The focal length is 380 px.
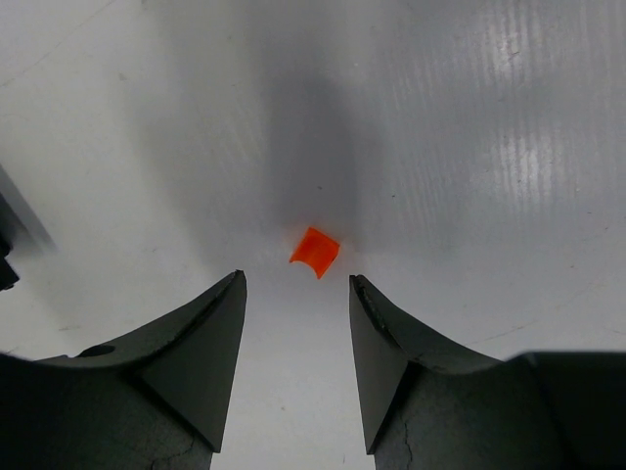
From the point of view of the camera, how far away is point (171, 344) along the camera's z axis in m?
0.080

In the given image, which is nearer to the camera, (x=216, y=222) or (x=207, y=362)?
(x=207, y=362)

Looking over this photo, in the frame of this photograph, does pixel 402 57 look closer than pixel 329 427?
Yes

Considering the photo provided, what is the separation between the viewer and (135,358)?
0.223 feet

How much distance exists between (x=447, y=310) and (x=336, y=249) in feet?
0.195

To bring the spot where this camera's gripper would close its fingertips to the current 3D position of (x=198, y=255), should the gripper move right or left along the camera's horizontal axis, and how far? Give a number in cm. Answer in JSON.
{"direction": "left", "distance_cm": 4.9}

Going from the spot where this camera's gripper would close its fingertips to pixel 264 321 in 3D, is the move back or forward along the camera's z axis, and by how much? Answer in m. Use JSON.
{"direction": "forward", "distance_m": 0.048}

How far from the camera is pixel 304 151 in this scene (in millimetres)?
155

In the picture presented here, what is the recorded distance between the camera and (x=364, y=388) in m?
0.112

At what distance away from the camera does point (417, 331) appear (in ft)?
0.297

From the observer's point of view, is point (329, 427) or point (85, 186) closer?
point (85, 186)

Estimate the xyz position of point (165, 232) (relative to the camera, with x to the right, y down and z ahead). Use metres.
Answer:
(-0.070, -0.002, 0.183)

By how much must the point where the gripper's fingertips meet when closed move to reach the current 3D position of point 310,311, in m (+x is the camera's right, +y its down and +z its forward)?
(0.005, 0.019, 0.040)

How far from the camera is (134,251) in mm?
191

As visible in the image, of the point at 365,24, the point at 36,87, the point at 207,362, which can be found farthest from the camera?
the point at 36,87

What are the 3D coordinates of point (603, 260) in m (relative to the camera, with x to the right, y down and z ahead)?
(0.118, 0.009, 0.153)

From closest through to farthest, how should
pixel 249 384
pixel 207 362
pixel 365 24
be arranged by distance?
1. pixel 207 362
2. pixel 365 24
3. pixel 249 384

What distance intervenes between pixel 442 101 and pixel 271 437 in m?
0.212

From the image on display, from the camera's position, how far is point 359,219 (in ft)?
0.536

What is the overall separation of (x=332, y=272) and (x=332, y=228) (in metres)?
0.022

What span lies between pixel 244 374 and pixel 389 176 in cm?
13.8

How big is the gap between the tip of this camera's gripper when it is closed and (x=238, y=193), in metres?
0.049

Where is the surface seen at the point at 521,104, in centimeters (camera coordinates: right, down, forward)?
(7.4, -4.7, 13.4)

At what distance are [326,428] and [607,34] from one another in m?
0.223

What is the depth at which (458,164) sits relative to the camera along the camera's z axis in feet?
0.481

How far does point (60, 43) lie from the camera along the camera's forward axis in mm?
152

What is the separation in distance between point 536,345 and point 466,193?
8.4 centimetres
